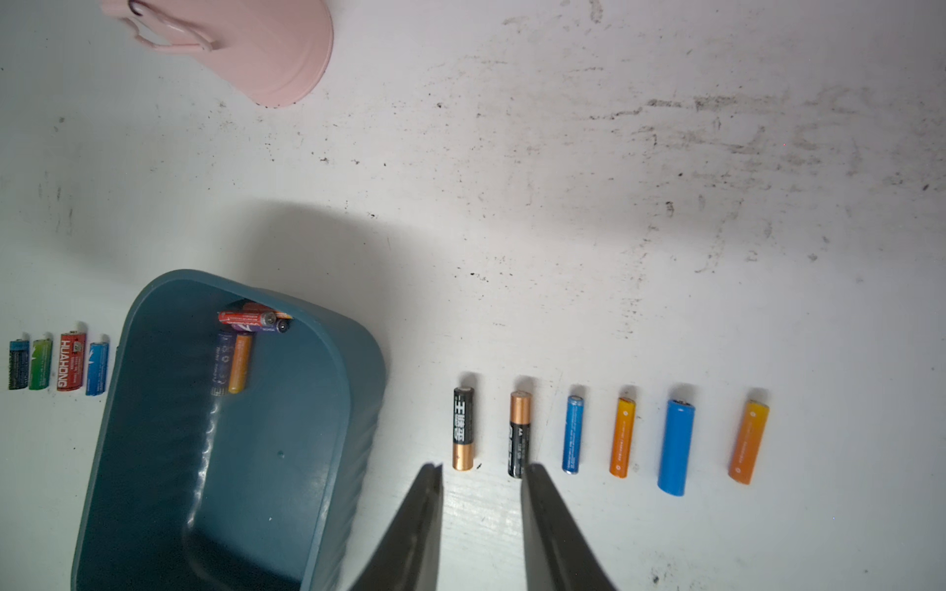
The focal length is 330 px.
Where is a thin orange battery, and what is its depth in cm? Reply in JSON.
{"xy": [244, 339], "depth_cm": 25.3}
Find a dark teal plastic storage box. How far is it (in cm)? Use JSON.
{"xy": [224, 485], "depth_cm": 26.2}
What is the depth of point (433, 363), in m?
0.232
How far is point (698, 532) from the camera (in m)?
0.199
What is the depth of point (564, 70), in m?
0.219
